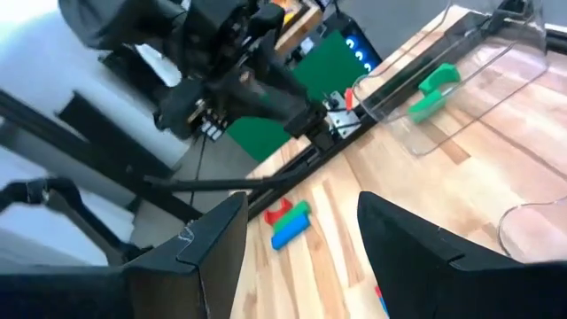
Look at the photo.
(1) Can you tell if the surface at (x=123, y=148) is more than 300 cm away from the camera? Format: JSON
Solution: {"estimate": true}
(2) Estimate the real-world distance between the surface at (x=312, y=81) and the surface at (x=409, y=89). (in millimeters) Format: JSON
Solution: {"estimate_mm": 947}
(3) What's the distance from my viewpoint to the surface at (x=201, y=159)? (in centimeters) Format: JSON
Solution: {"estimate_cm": 378.7}
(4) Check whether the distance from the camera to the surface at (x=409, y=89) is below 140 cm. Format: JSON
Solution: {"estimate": true}
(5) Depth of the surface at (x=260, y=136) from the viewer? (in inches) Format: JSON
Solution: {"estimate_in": 65.1}
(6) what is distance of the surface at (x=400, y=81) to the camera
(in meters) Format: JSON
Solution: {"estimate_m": 0.603}
